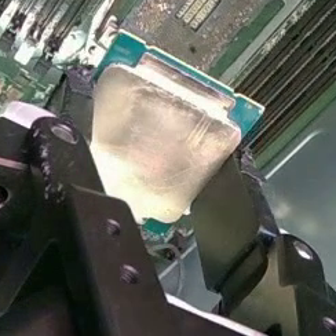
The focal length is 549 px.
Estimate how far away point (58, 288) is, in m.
0.08
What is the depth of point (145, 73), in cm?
13.7
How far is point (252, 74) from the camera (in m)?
0.28
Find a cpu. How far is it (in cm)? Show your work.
Pixel: (154, 141)
Opposite edges: (93, 100), (215, 172)
Apparent span = √((215 - 93)² + (172 - 100)²) = 142 px
Physical span ≈ 4.0 cm
Depth = focal length × physical span / apparent span = 549 × 4.0 / 142 = 15.5 cm
